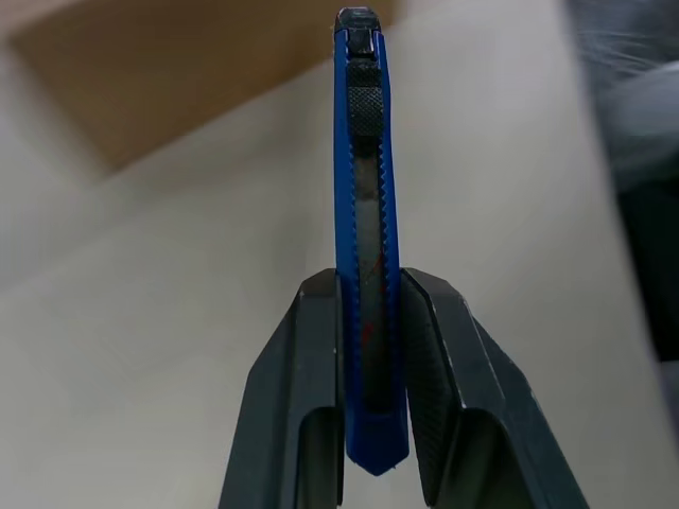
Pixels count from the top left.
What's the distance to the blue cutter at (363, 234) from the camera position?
It's about 9.4 centimeters away.
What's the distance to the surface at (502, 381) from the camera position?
It's about 6.2 centimeters away.
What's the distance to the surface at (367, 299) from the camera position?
It's about 8.8 centimeters away.
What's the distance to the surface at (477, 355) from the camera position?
It's about 6.5 centimeters away.
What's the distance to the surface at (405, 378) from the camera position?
It's about 8.5 centimeters away.
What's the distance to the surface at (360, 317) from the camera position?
It's about 8.7 centimeters away.
